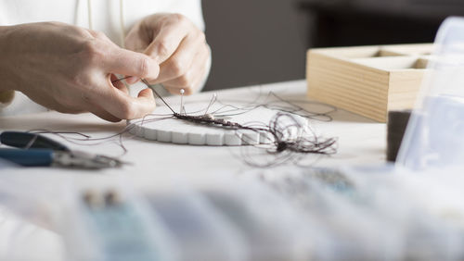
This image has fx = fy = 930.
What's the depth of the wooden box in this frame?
4.6 ft
